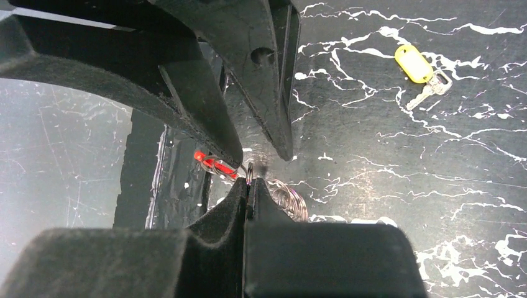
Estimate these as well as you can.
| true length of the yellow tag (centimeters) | 4.8 |
